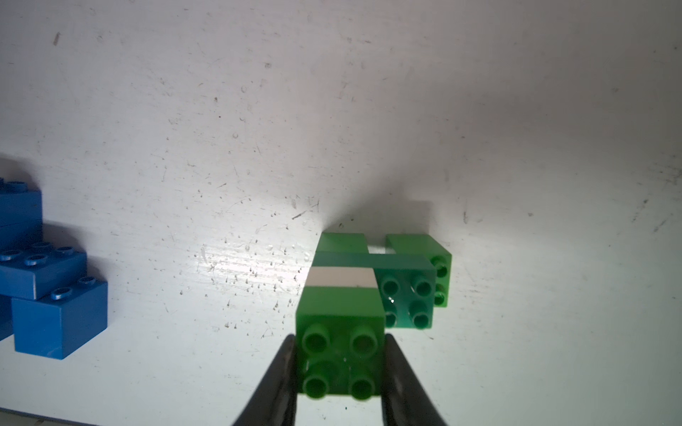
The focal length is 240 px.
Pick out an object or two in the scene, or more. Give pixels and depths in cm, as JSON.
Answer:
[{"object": "green-and-white lego build", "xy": [405, 290], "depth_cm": 12.3}]

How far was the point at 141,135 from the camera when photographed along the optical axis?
16.2 centimetres

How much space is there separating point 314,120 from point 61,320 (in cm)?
20.5

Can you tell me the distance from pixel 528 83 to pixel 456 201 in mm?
84

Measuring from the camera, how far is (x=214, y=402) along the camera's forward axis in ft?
0.664

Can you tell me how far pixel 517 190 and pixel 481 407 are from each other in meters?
0.172

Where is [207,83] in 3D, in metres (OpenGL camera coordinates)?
(-0.086, 0.077, -0.156)

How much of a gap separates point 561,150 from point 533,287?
95 mm

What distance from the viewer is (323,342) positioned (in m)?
0.084

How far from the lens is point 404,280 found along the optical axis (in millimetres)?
122

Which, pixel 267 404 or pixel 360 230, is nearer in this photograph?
pixel 267 404

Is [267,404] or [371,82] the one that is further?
[371,82]

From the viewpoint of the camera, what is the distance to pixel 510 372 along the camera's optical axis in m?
0.197

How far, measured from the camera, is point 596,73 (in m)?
0.157

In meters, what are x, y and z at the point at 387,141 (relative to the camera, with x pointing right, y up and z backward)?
(0.033, 0.044, -0.164)

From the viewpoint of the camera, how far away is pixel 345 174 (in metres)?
0.168

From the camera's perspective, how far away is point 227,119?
0.160 m

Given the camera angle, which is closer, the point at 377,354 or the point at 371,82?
the point at 377,354
